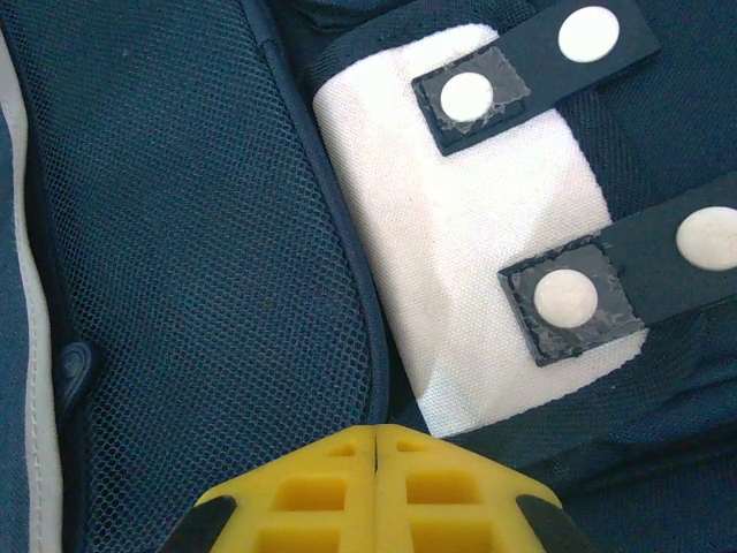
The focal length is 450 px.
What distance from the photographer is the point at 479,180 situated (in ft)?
0.397

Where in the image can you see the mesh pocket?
[195,255]

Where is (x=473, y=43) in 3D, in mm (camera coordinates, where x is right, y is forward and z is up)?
(29, 128, 67)

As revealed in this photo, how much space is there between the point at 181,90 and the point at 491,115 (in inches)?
3.73

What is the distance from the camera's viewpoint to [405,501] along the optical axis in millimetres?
63

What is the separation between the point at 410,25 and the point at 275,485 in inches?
4.94

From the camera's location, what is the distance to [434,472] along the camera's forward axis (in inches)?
2.80

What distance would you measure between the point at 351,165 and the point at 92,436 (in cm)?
10.5

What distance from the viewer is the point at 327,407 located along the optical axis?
111mm

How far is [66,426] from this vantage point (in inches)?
4.93

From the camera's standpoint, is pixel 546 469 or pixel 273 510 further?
pixel 546 469

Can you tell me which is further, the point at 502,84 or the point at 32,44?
the point at 32,44

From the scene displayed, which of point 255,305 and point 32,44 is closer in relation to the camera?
point 255,305

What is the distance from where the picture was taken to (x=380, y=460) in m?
0.074

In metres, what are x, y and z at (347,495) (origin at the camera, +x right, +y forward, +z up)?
(-0.003, 0.065, -0.032)

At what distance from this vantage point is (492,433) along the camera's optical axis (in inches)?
4.43

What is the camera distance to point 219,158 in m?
0.133

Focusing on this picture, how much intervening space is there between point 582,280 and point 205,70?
0.125 meters
